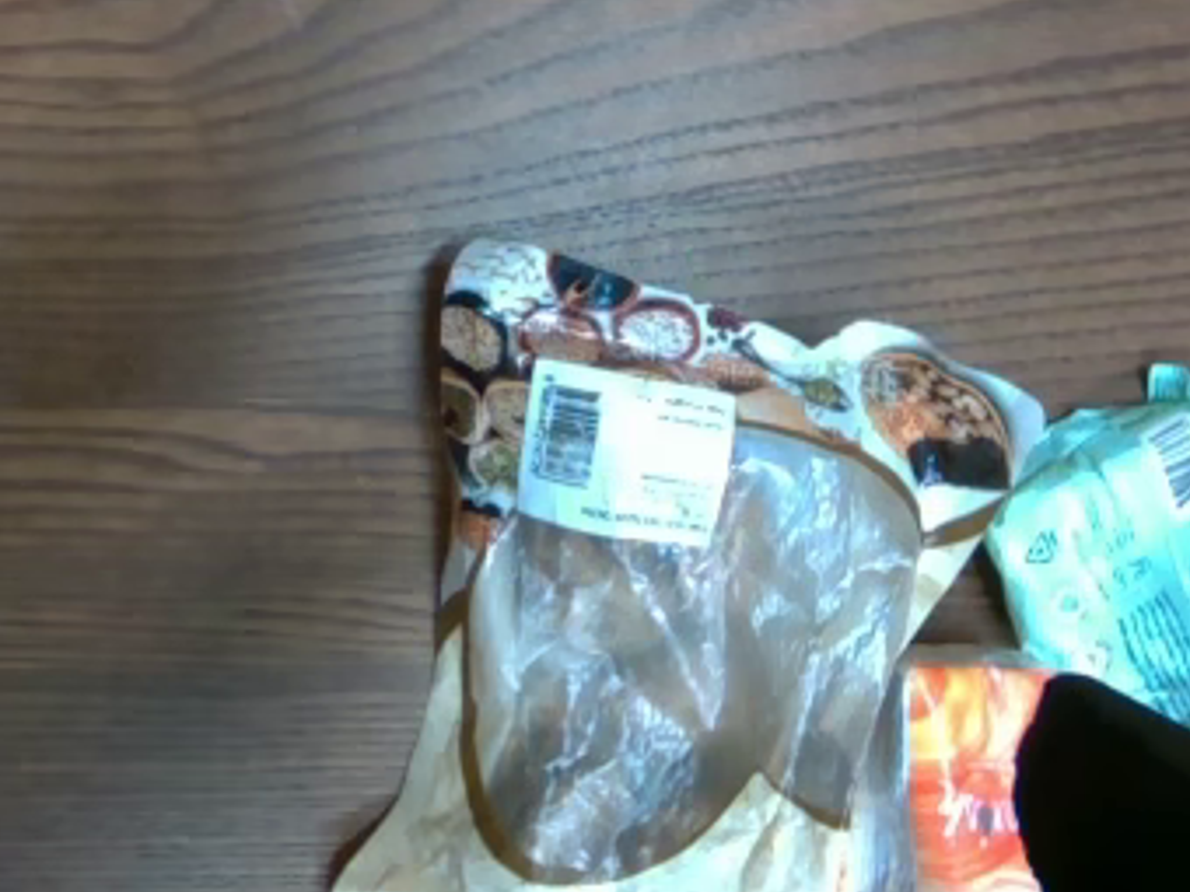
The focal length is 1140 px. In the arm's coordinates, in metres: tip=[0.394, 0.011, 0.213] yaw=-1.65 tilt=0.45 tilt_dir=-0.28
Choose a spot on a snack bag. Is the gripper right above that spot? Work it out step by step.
Snack bag: pixel (1156, 592)
Going straight down, the gripper lands at: (394, 432)
Offset right in the picture ≈ 0.210 m
Offset up in the picture ≈ -0.043 m
Picture right, in the arm's axes = (cos(yaw), sin(yaw)) = (cos(-1.65), sin(-1.65)) = (-0.079, -0.997)
Picture up, in the arm's axes = (-sin(yaw), cos(yaw)) = (0.997, -0.079)
Move = offset right · picture right + offset up · picture up = 0.210 · (-0.079, -0.997) + (-0.043) · (0.997, -0.079) = (-0.059, -0.206) m
Target = tip + move = (0.394, 0.011) + (-0.059, -0.206) = (0.335, -0.195) m
Distance to move = √((-0.059)² + (-0.206)²) = 0.214 m
Lined up (within 0.02 m)? 0.214 ≥ 0.02, so no
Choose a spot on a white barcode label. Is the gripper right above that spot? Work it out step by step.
White barcode label: pixel (628, 442)
Going straight down, the gripper lands at: (394, 432)
Offset right in the picture ≈ 0.054 m
Offset up in the picture ≈ 0.003 m
Picture right, in the arm's axes = (cos(yaw), sin(yaw)) = (cos(-1.65), sin(-1.65)) = (-0.079, -0.997)
Picture up, in the arm's axes = (-sin(yaw), cos(yaw)) = (0.997, -0.079)
Move = offset right · picture right + offset up · picture up = 0.054 · (-0.079, -0.997) + 0.003 · (0.997, -0.079) = (-0.001, -0.054) m
Target = tip + move = (0.394, 0.011) + (-0.001, -0.054) = (0.393, -0.043) m
Distance to move = √((-0.001)² + (-0.054)²) = 0.054 m
Lined up (within 0.02 m)? 0.054 ≥ 0.02, so no
